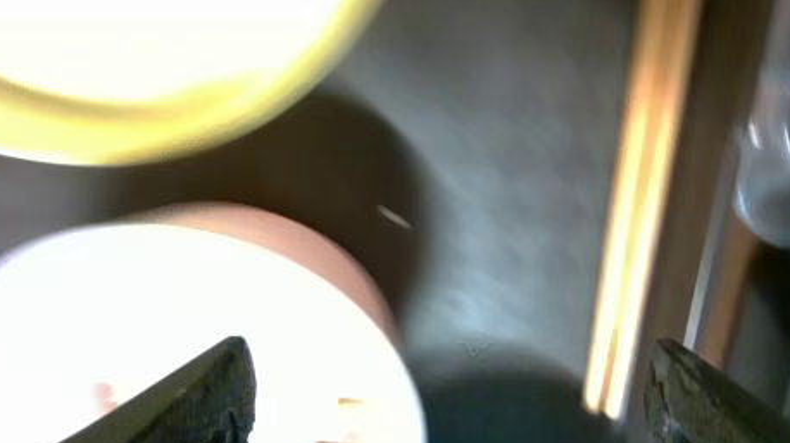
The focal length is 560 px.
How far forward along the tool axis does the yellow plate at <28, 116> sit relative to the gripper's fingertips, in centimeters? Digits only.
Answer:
8.7
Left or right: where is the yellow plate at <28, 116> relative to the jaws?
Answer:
left
